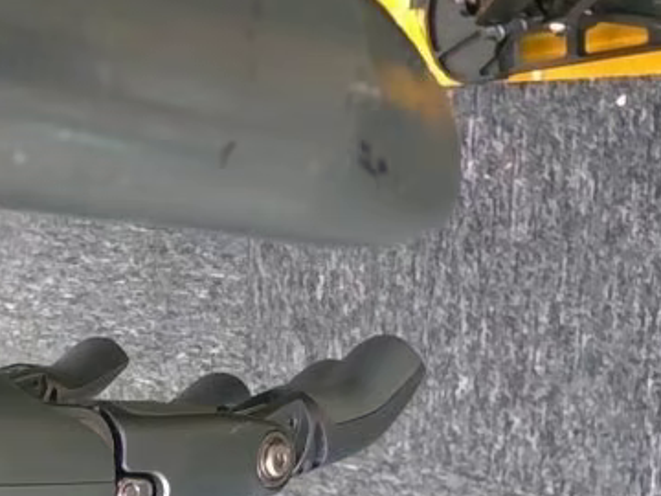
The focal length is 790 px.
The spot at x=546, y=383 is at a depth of 0.64 m.
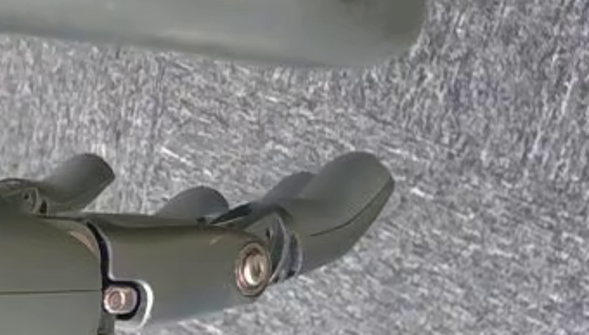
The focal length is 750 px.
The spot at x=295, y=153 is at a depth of 0.78 m.
